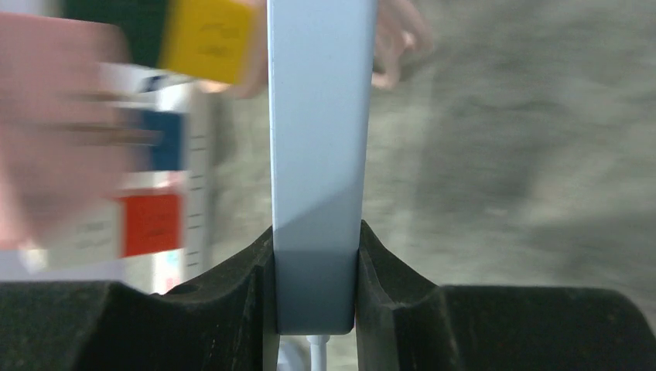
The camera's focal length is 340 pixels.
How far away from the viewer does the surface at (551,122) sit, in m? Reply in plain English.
The surface at (551,122) has a depth from the camera of 0.139 m.
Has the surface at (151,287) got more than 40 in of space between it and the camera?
no
